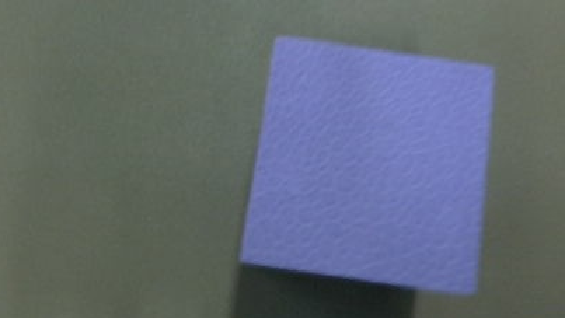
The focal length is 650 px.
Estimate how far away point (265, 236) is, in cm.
17.1
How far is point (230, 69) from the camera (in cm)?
24.0
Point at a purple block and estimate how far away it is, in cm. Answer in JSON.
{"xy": [368, 192], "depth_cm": 17.2}
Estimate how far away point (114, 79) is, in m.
0.24
